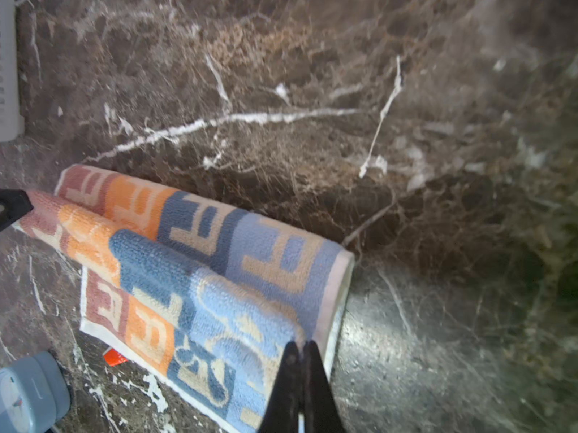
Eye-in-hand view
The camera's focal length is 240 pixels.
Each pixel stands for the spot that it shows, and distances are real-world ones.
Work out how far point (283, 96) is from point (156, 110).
11.4 centimeters

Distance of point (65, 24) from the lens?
24.1 centimeters

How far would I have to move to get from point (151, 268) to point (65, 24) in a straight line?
26.3 centimeters

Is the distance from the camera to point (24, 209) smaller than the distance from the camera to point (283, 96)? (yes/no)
no

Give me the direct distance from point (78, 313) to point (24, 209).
15.4 centimeters

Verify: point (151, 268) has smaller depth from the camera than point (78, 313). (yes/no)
yes

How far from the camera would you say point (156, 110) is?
19.7 centimeters

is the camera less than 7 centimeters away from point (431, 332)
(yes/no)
no

